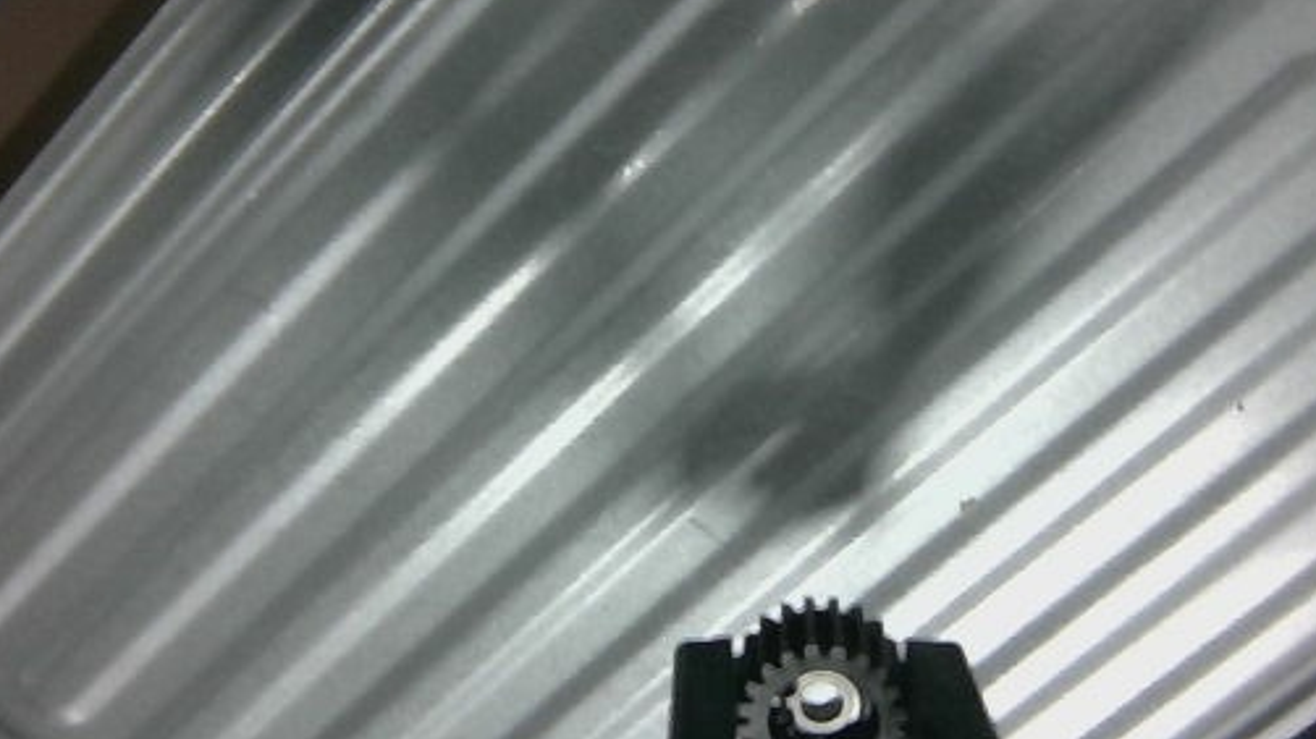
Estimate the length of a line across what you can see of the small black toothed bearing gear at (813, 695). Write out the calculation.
Actual size ≈ 1.9 cm
Endpoints: (740, 695), (897, 695)
Size in the image = 897 - 740 = 157 px
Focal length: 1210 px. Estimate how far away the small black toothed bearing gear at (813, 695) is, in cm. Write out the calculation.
Depth = focal length · actual size / size in the image = 1210 · 1.9 / 157 = 14.6 cm
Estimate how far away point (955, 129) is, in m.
0.161
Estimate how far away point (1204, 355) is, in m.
0.169
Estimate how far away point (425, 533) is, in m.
0.180
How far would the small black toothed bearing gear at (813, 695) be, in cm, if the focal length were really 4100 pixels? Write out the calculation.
Depth = focal length · actual size / size in the image = 4100 · 1.9 / 157 = 49.6 cm
